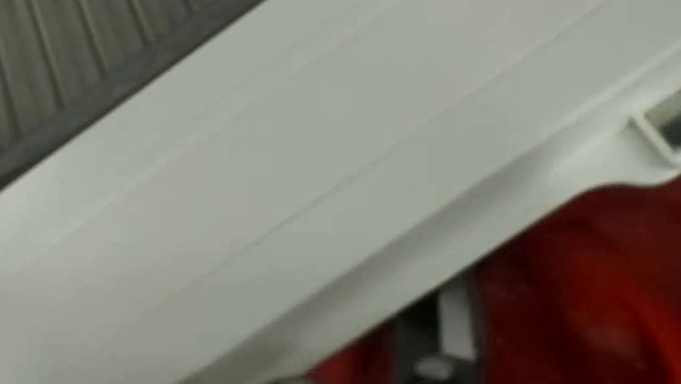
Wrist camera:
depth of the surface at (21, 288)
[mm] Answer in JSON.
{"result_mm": 176}
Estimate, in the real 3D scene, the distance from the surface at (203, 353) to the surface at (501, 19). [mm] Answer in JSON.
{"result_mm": 74}
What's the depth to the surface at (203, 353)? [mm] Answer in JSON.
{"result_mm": 151}
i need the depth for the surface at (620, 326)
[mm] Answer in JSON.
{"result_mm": 178}
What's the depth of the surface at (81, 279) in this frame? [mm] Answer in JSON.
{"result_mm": 170}
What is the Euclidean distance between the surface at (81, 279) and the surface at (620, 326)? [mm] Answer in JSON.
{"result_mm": 103}
